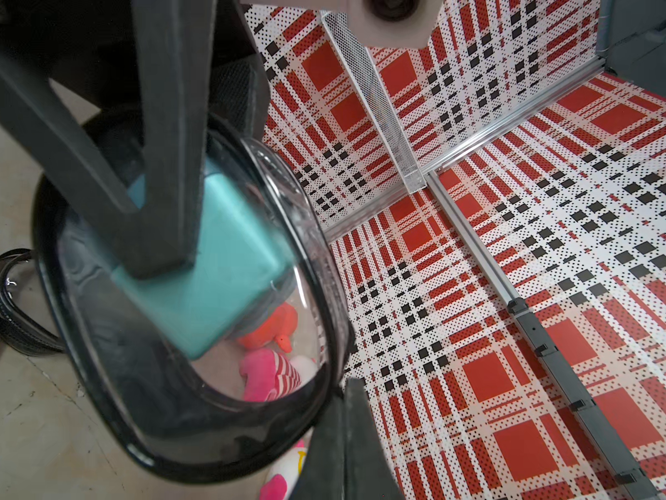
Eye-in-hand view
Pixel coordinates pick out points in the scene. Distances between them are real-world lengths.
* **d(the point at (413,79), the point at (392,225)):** 36.9 cm
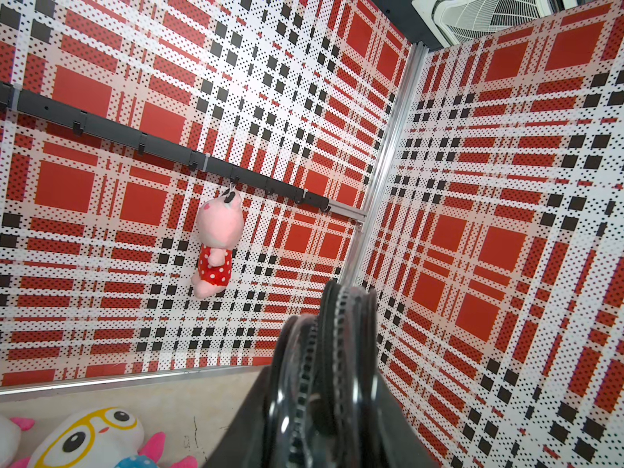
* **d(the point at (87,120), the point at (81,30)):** 12.9 cm
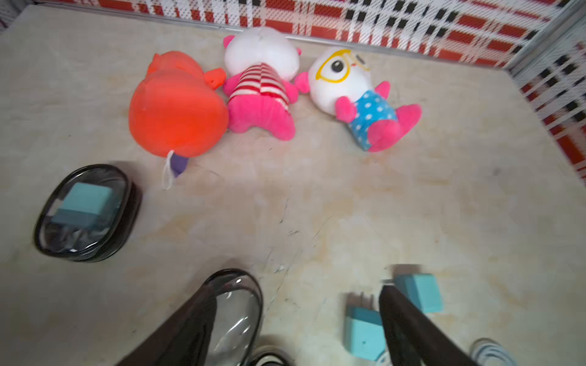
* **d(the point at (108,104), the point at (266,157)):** 26.6 cm
